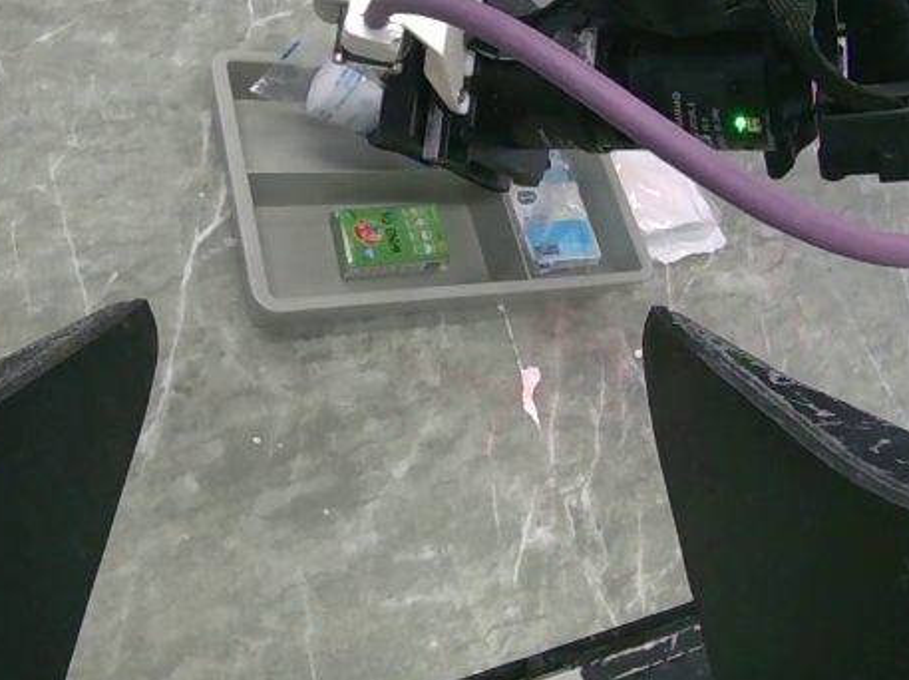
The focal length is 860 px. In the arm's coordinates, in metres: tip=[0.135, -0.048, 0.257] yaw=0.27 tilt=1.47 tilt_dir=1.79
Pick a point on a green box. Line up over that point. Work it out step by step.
Green box: pixel (394, 239)
Going straight down, the gripper lands at: (138, 571)
Offset right in the picture ~ 0.093 m
Offset up in the picture ~ 0.165 m
Picture right, in the arm's axes = (cos(yaw), sin(yaw)) = (cos(0.27), sin(0.27)) = (0.964, 0.267)
Picture up, in the arm's axes = (-sin(yaw), cos(yaw)) = (-0.267, 0.964)
Move = offset right * picture right + offset up * picture up = 0.093 * (0.964, 0.267) + 0.165 * (-0.267, 0.964) = (0.046, 0.184) m
Target = tip + move = (0.135, -0.048) + (0.046, 0.184) = (0.181, 0.136) m
Distance to move = sqrt(0.046**2 + 0.184**2) = 0.190 m
Already lined up (within 0.02 m)? 0.190 >= 0.02, so no
